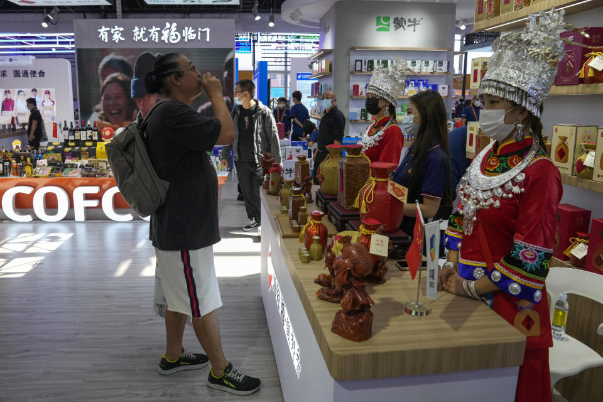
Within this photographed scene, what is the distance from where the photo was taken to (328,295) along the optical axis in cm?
148

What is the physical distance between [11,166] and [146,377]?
4653 millimetres

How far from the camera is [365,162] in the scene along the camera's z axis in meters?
2.18

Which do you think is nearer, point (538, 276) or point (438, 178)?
point (538, 276)

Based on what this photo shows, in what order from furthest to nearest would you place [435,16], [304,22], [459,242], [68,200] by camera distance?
[304,22], [435,16], [68,200], [459,242]

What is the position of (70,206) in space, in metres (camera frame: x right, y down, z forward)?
(-2.98, 0.08, 6.14)

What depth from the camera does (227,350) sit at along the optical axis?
295 centimetres

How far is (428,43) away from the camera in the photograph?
8.16 metres

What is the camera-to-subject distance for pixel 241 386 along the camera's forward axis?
2.49 metres

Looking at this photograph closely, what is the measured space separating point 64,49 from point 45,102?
9.39 metres

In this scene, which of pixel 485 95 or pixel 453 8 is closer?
pixel 485 95

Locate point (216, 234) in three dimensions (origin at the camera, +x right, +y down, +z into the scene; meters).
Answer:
(-0.41, 0.16, 2.28)

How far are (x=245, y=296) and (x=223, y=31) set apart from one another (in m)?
6.78

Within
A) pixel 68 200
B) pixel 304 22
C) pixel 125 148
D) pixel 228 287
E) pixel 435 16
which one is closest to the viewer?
pixel 125 148

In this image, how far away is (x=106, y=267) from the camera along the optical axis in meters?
4.39

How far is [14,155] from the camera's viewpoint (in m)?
6.14

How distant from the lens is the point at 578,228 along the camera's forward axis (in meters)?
2.50

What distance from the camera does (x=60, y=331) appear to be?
10.4 feet

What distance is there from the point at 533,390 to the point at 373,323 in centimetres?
52

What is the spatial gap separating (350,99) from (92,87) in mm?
5112

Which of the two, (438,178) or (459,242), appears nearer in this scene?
(459,242)

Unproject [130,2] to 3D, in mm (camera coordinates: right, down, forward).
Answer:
(-6080, -7066, 17031)

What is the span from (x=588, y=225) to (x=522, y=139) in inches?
53.5
